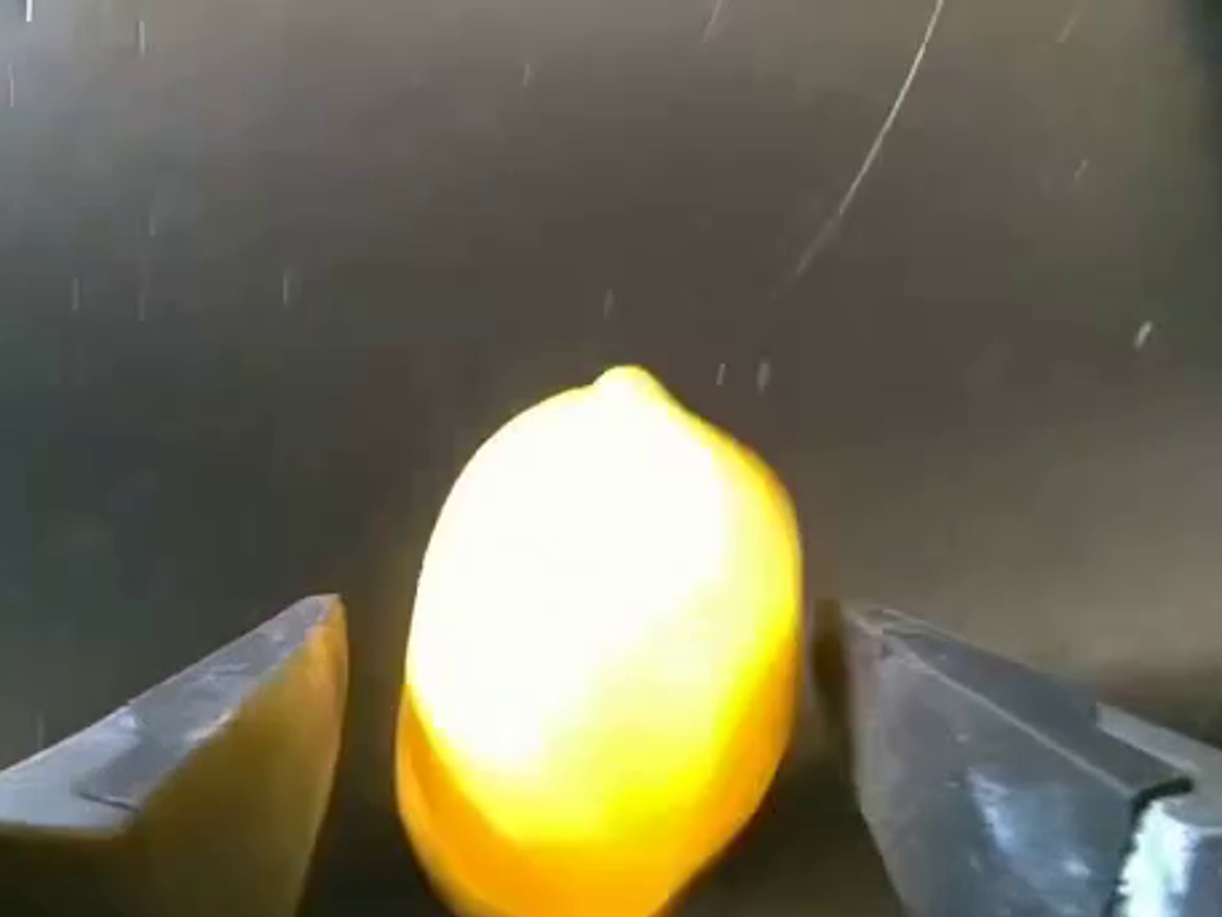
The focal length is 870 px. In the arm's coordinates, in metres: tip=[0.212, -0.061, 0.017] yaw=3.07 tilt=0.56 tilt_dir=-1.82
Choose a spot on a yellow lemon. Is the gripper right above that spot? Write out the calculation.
Yellow lemon: at (597, 656)
Where the gripper would land: (598, 629)
Error right in the image: about -0.003 m
Error up in the image: about -0.003 m
Image right, in the arm's axes = (cos(yaw), sin(yaw)) = (cos(3.07), sin(3.07)) = (-0.997, 0.072)
Image up, in the arm's axes = (-sin(yaw), cos(yaw)) = (-0.072, -0.997)
Move = error right * image right + error up * image up = -0.003 * (-0.997, 0.072) + (-0.003) * (-0.072, -0.997) = (0.003, 0.003) m
Goal = tip + move = (0.212, -0.061) + (0.003, 0.003) = (0.215, -0.058) m
Length of the move = sqrt(0.003^2 + 0.003^2) = 0.004 m
Lined up (within 0.02 m)? 0.004 < 0.02, so yes
